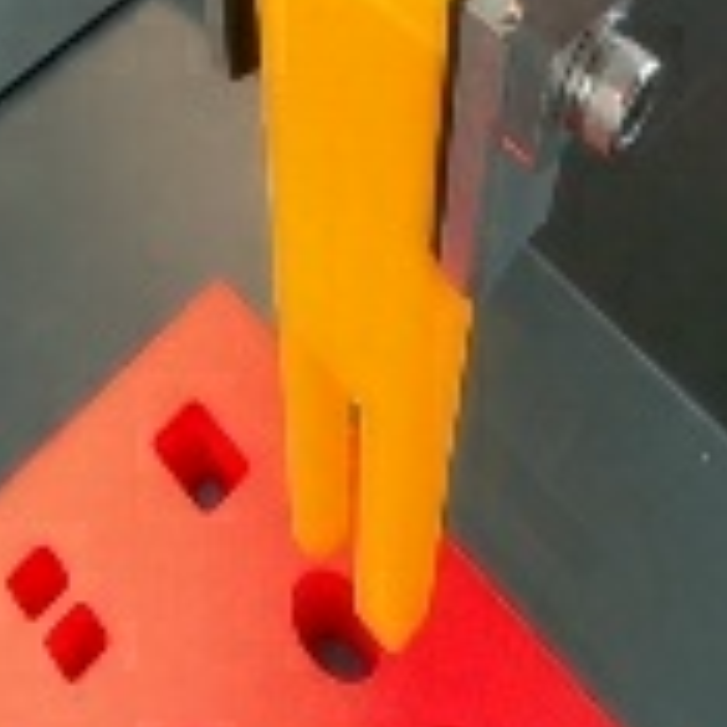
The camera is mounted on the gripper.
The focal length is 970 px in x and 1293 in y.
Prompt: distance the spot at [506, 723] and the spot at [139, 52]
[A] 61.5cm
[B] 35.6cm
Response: [B]

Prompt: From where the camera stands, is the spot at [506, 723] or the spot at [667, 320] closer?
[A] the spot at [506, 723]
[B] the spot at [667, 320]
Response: [A]

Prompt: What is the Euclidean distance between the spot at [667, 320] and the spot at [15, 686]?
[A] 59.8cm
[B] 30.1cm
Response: [B]

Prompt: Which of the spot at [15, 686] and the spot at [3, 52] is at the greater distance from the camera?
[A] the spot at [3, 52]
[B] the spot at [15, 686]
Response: [A]

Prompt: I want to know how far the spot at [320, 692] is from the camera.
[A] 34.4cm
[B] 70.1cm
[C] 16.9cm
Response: [A]

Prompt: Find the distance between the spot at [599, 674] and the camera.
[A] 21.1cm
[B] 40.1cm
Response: [B]

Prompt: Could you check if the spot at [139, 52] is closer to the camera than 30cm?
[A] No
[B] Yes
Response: [A]

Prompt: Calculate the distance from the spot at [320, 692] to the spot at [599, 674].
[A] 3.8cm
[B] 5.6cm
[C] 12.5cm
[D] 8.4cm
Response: [C]

